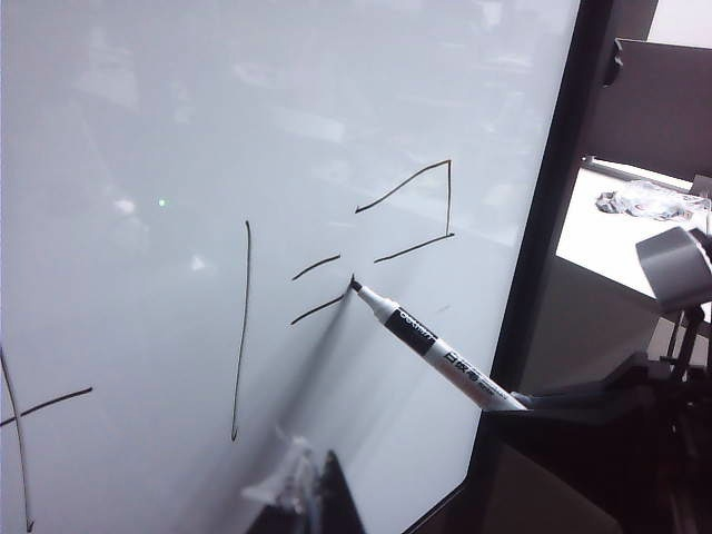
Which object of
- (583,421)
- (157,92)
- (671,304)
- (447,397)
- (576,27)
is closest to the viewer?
(157,92)

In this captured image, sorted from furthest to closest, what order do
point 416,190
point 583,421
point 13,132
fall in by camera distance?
point 416,190 > point 583,421 > point 13,132

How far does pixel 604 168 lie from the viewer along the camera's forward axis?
4.850 feet

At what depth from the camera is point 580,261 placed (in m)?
0.912

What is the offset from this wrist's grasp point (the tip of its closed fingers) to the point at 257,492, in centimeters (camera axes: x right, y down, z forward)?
(-5.7, 10.1, 21.9)

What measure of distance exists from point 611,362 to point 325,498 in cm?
176.0

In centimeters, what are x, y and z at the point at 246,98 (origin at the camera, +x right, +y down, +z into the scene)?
(-4.9, -7.0, 20.8)

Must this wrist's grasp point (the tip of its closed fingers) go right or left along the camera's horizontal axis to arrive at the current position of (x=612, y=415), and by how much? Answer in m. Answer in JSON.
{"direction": "right", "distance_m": 0.123}

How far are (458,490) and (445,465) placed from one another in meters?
0.071

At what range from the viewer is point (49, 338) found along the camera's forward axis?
19.1cm

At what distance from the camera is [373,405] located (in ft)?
1.203

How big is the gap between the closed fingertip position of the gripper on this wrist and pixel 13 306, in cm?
14.3

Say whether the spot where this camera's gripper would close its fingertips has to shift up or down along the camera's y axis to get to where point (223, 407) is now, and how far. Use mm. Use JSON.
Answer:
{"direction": "down", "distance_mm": 35}

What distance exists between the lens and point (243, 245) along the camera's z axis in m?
0.234

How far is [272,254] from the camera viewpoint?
248mm

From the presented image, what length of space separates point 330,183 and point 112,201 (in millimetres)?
104

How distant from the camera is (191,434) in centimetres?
25.9

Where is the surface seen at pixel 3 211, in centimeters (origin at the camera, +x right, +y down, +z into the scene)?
(-11.8, -1.8, 16.5)

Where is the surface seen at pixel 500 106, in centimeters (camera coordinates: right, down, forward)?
(8.9, -10.7, 33.6)

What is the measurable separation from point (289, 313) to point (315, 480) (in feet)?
0.479

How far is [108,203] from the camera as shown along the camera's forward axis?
0.186 metres

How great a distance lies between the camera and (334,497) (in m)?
0.082

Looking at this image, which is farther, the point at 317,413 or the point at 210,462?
the point at 317,413

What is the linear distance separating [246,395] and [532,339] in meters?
0.310

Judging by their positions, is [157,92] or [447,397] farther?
[447,397]

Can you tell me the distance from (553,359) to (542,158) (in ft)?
4.223

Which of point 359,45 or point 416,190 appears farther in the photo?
point 416,190
